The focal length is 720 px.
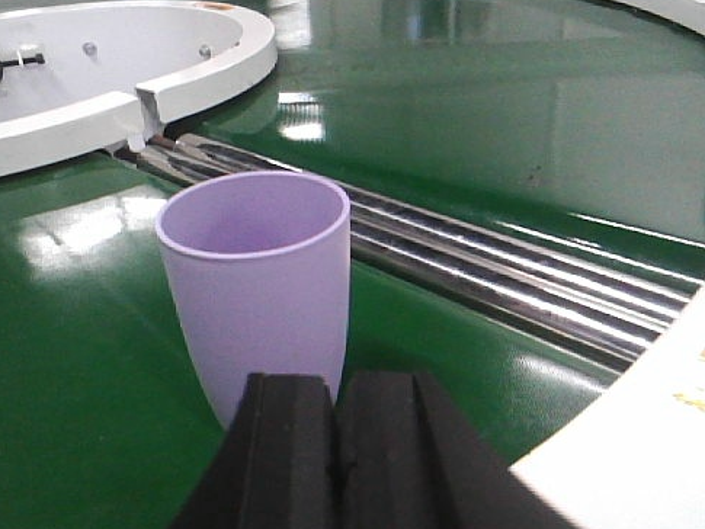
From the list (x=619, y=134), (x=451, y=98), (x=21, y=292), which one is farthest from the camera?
(x=451, y=98)

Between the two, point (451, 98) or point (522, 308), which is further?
point (451, 98)

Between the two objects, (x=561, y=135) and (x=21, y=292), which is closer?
(x=21, y=292)

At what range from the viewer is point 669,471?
249mm

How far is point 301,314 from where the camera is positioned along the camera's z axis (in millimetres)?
268

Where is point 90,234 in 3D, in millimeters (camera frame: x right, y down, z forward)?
(-182, -21, 494)

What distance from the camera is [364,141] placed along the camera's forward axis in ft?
2.025

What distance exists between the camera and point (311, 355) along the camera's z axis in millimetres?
283

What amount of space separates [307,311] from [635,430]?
0.125 meters

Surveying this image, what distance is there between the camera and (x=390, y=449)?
96mm

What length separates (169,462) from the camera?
308 mm

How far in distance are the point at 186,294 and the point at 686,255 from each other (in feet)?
1.009

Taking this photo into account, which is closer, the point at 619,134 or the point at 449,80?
the point at 619,134

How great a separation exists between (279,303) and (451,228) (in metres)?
0.239

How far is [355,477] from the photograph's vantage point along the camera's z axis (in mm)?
92

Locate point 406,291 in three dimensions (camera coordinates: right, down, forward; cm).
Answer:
(3.0, 1.5, 41.4)

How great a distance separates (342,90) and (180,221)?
481 mm

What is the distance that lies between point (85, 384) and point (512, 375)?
20.7cm

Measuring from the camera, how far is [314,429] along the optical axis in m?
0.100

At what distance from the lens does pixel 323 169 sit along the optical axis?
57.7cm

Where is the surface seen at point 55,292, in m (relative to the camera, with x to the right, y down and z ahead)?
(-0.178, 0.017, 0.429)

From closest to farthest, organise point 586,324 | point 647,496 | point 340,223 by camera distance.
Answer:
point 647,496, point 340,223, point 586,324

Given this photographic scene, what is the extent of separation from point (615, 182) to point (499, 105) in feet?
0.614
